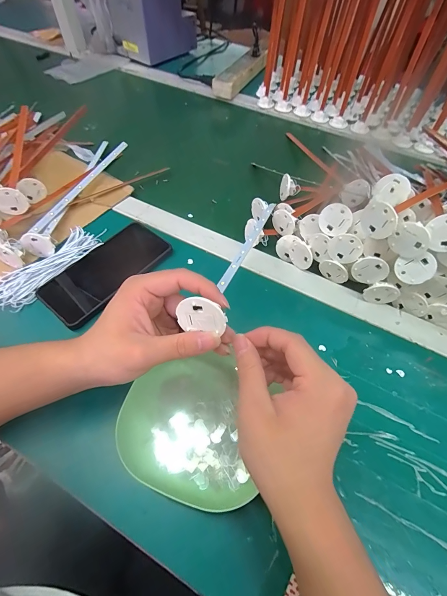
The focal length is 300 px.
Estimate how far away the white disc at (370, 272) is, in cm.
34.8
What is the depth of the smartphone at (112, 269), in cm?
39.5
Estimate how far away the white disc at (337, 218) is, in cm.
36.3
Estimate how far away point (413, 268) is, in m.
0.33
